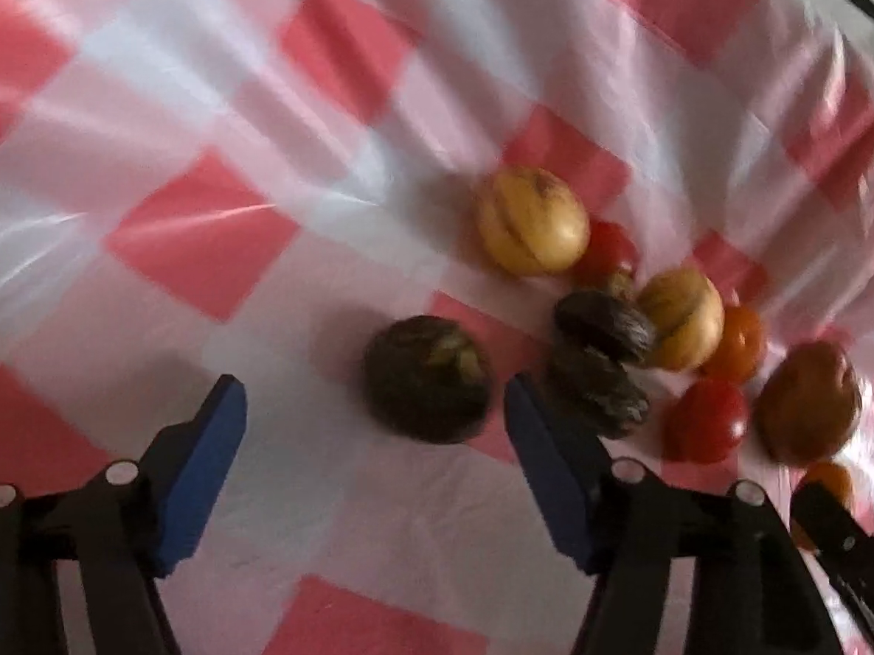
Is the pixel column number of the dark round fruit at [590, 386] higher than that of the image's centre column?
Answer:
yes
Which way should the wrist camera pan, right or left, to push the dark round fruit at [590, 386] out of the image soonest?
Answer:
left
